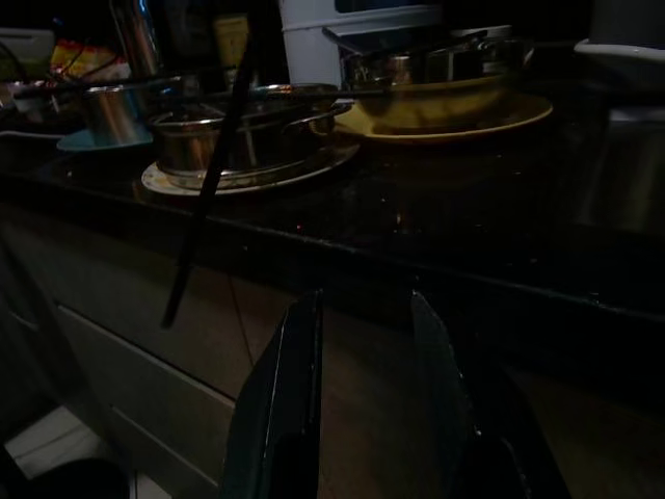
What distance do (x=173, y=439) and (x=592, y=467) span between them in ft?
2.03

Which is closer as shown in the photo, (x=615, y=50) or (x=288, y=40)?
(x=615, y=50)

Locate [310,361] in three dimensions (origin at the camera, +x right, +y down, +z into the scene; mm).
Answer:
(-4, 23, 78)

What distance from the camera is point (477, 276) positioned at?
7.10 inches

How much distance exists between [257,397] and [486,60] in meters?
0.34

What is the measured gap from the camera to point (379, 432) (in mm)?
310

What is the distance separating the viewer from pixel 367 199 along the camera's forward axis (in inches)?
10.91

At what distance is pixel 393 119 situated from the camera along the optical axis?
0.38m

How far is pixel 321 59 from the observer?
58.1cm

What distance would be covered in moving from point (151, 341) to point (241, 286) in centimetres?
24.8

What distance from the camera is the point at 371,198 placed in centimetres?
27.8

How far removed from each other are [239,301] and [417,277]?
196 mm

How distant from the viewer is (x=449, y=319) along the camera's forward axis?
9.1 centimetres

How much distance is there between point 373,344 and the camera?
10.71 inches

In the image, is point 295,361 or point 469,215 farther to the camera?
point 469,215

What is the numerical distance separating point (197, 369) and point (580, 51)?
1.888 feet

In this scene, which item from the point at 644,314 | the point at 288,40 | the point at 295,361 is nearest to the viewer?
the point at 295,361

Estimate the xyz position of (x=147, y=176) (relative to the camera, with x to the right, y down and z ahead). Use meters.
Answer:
(-0.159, -0.055, 0.365)

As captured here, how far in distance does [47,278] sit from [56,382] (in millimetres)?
397

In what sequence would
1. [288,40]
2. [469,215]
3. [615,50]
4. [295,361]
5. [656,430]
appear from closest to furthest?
[295,361]
[656,430]
[469,215]
[615,50]
[288,40]

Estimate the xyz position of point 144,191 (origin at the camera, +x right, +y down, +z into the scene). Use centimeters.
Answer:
(-15.4, -4.0, 35.0)

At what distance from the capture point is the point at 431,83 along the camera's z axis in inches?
13.49

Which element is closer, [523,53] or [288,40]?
[523,53]
